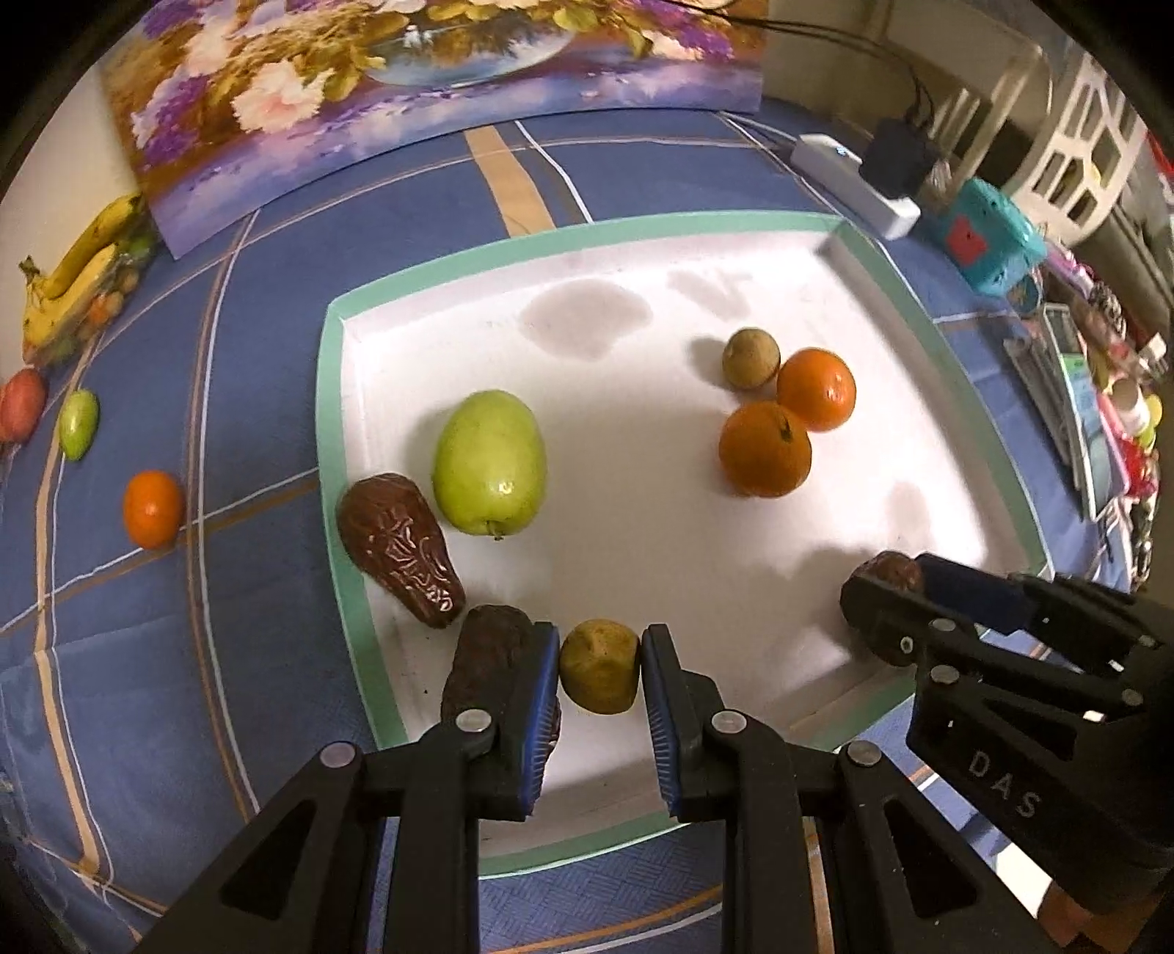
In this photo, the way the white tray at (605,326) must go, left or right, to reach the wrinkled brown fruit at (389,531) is left.
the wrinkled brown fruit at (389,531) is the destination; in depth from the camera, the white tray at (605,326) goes closer
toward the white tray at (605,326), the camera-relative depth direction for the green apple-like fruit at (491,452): farther
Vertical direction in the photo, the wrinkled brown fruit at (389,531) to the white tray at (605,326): up.
